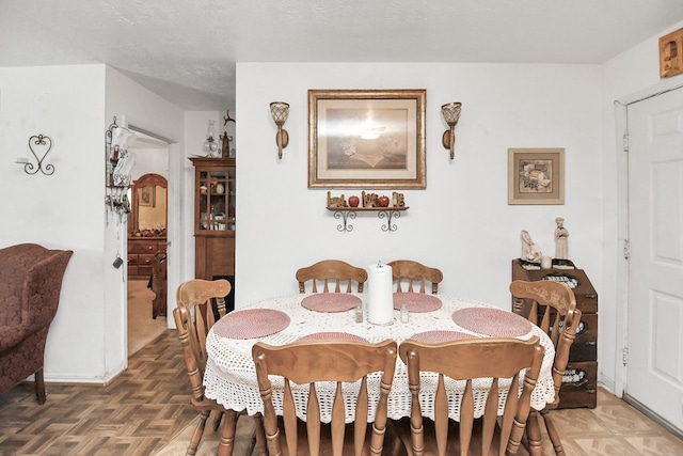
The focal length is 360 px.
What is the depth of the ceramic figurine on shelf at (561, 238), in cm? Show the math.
Edges: (561, 217), (561, 259)
Real size: about 32.0 cm
Size in pixels = 259 - 217 = 42 px
Distance = focal length * real size / size in pixels = 360 * 32.0 / 42 = 274.3 cm
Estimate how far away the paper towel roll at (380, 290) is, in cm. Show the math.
Edges: (379, 262), (381, 325)
Real size: about 30.6 cm
Size in pixels = sqrt((381 - 379)^2 + (325 - 262)^2) = 63 px
Distance = focal length * real size / size in pixels = 360 * 30.6 / 63 = 174.9 cm
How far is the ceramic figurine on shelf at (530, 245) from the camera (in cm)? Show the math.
Edges: (527, 230), (529, 262)
Real size: about 23.4 cm
Size in pixels = sqrt((529 - 527)^2 + (262 - 230)^2) = 32 px
Distance = focal length * real size / size in pixels = 360 * 23.4 / 32 = 263.2 cm
